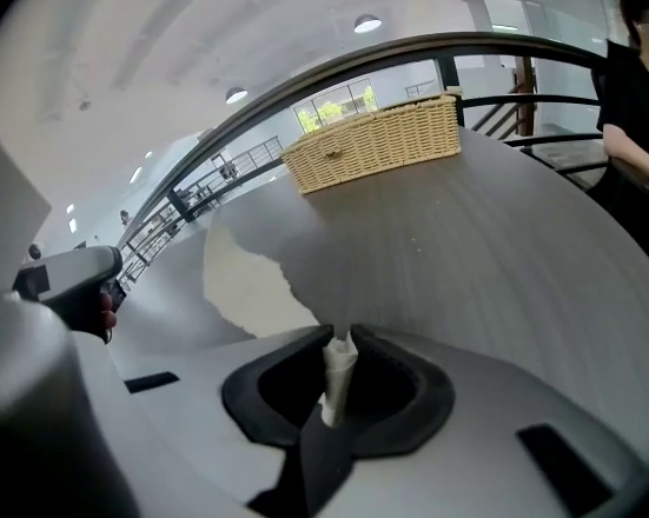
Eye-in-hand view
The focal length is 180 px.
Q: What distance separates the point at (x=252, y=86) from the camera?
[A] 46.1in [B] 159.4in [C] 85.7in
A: B
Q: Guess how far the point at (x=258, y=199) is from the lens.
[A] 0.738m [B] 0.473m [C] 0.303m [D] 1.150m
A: B
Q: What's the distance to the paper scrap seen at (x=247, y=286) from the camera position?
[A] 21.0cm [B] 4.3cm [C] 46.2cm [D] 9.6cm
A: A
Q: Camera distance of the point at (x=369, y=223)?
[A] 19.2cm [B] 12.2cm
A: A
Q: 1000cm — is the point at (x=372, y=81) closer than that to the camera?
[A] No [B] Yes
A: B
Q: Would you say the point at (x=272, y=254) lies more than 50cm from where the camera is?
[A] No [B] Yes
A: A
